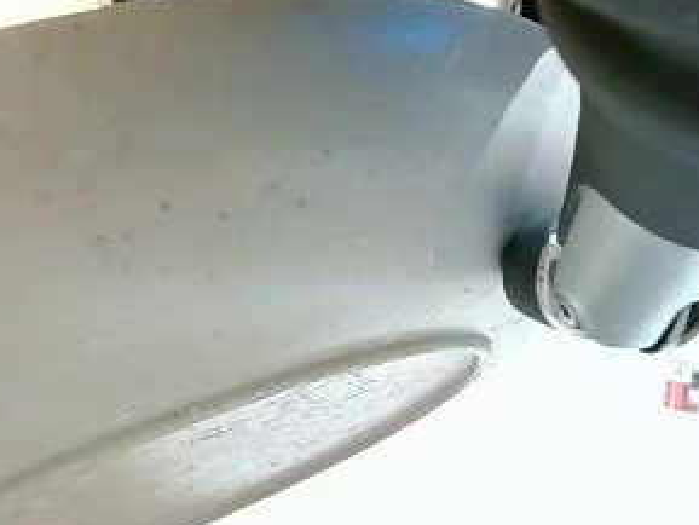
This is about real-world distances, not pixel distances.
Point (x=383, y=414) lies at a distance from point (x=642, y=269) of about 129 millimeters.
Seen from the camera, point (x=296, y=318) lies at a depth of 100 millimeters.
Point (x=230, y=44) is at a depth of 84 millimeters.
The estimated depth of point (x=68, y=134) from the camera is 80 millimeters.
